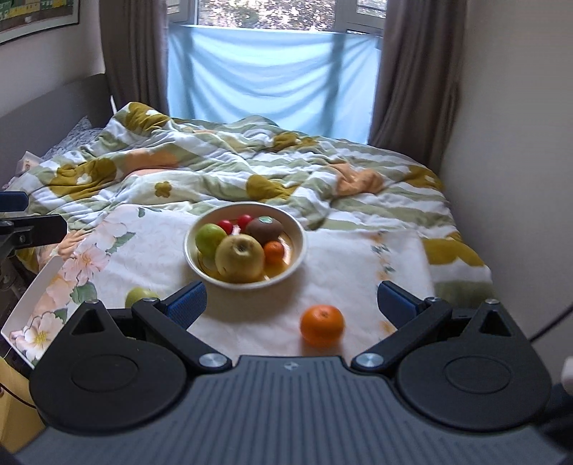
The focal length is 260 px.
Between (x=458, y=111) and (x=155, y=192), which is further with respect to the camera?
(x=458, y=111)

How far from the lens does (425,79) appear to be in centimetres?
110.9

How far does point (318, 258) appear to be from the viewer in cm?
43.3

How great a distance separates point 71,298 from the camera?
1.003ft

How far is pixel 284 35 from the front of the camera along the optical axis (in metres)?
1.220

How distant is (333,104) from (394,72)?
16.56 inches

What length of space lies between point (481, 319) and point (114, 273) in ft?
1.508

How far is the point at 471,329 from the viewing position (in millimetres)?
63

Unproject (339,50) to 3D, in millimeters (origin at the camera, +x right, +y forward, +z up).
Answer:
(273, 1239, 935)

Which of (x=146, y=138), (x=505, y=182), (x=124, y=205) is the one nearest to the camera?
(x=124, y=205)

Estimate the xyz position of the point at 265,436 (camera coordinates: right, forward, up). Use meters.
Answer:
(-0.004, 0.035, -0.038)

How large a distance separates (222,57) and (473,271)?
158.7 centimetres

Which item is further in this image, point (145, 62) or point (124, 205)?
point (145, 62)

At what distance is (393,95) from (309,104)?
1.615ft

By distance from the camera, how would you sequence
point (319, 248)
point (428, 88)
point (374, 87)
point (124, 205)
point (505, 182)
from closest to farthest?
point (319, 248), point (124, 205), point (505, 182), point (428, 88), point (374, 87)

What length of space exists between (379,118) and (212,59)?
3.389ft

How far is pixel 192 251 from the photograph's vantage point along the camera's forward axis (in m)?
0.393

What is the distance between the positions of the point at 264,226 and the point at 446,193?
113.9 cm

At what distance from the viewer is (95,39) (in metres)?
1.040

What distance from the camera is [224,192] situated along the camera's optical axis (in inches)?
33.47

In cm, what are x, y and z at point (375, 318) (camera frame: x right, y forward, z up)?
(12.0, 34.5, -13.8)

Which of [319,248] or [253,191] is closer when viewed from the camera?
[319,248]

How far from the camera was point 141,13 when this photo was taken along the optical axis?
0.973 m
